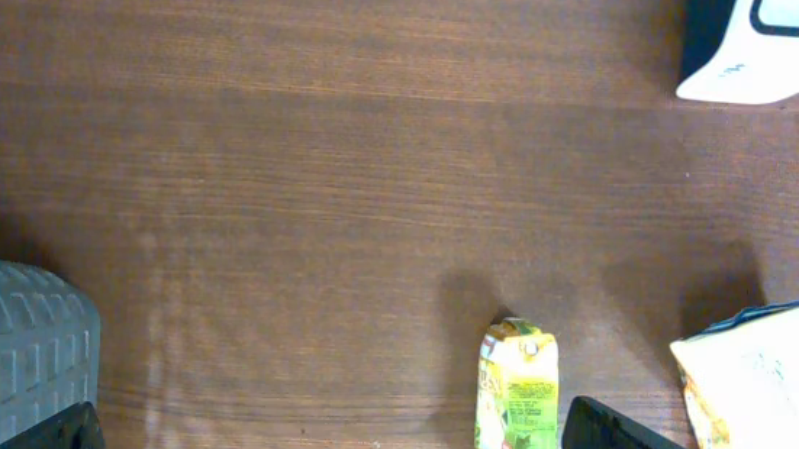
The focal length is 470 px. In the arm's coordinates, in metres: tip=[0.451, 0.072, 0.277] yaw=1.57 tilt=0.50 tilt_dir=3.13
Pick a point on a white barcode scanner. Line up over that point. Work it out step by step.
White barcode scanner: pixel (738, 68)
Spot straight below the gripper: (334, 318)
Gap right in the image ~ 0.296 m
Gap up in the image ~ 0.187 m
Image right, in the arm's axes = (cos(yaw), sin(yaw)) = (cos(1.57), sin(1.57)) = (0.001, 1.000)
Image up, in the arm's axes = (-sin(yaw), cos(yaw)) = (-1.000, 0.001)
Move = gap right * image right + gap up * image up = 0.296 * (0.001, 1.000) + 0.187 * (-1.000, 0.001) = (-0.187, 0.296) m
Target = tip + move = (0.451, 0.072) + (-0.187, 0.296) = (0.264, 0.368) m
Distance to move = sqrt((-0.187)**2 + 0.296**2) = 0.350 m
Lined up already (within 0.02 m)? 0.350 >= 0.02, so no
